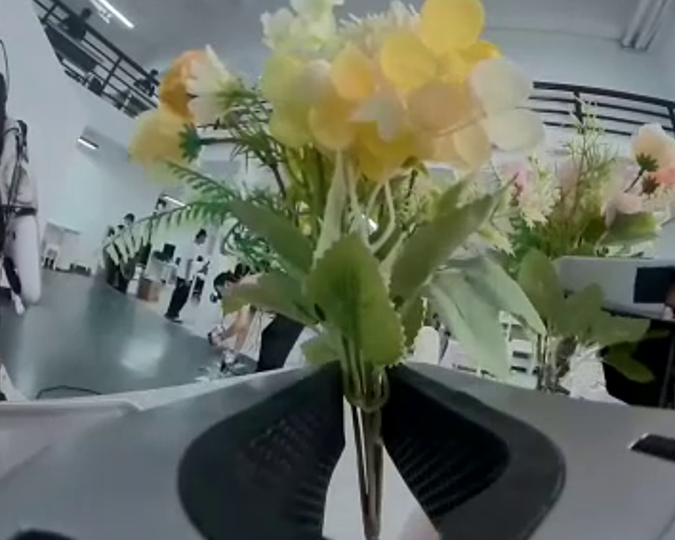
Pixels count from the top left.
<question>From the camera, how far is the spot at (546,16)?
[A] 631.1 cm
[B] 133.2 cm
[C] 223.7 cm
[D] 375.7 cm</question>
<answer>[C] 223.7 cm</answer>
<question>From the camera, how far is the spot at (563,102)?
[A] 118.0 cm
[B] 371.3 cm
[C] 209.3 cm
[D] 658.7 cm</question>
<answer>[C] 209.3 cm</answer>
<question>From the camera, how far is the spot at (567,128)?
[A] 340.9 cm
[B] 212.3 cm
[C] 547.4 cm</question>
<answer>[B] 212.3 cm</answer>
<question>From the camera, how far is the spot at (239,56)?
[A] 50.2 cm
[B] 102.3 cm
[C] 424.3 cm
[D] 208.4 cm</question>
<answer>[C] 424.3 cm</answer>
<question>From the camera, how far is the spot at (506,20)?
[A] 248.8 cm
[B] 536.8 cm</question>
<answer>[A] 248.8 cm</answer>
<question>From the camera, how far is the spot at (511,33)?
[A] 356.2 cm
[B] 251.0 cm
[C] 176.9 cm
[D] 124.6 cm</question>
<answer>[B] 251.0 cm</answer>
